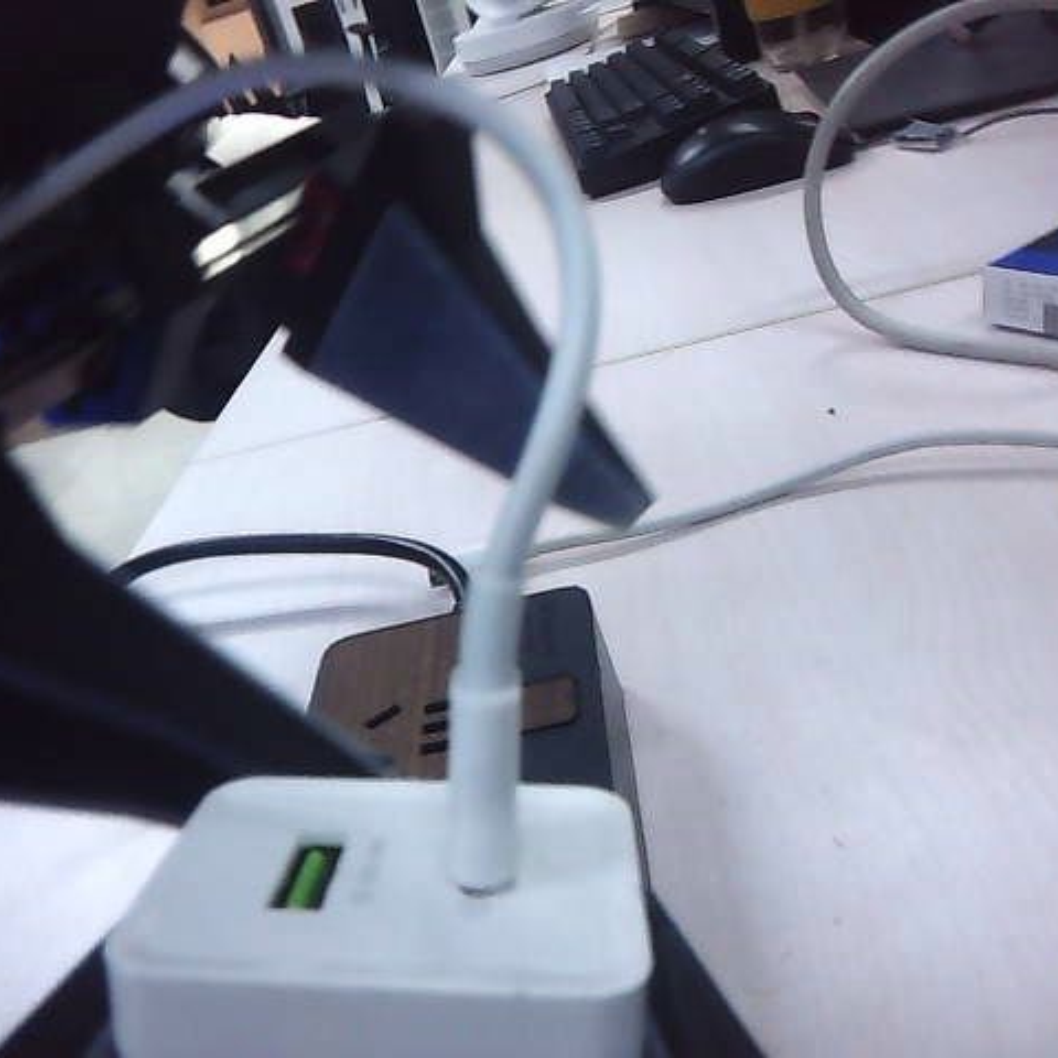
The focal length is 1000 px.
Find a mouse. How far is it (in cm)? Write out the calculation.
Location: (737, 153)
Endpoints: (730, 115), (748, 190)
Apparent size = √((748 - 730)² + (190 - 115)²) = 77 px
Physical size ≈ 4.6 cm
Distance from the camera = focal length × physical size / apparent size = 1000 × 4.6 / 77 = 59.7 cm
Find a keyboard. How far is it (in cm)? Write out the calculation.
Location: (624, 111)
Endpoints: (568, 148), (741, 64)
Apparent size = √((741 - 568)² + (148 - 64)²) = 192 px
Physical size ≈ 13.0 cm
Distance from the camera = focal length × physical size / apparent size = 1000 × 13.0 / 192 = 67.7 cm
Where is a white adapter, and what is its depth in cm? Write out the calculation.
Location: (300, 926)
Endpoints: (124, 918), (644, 918)
Apparent size = 644 - 124 = 520 px
Physical size ≈ 4.3 cm
Distance from the camera = focal length × physical size / apparent size = 1000 × 4.3 / 520 = 8.3 cm
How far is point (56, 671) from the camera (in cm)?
10.7
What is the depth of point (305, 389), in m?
0.525
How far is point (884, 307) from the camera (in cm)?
40.9
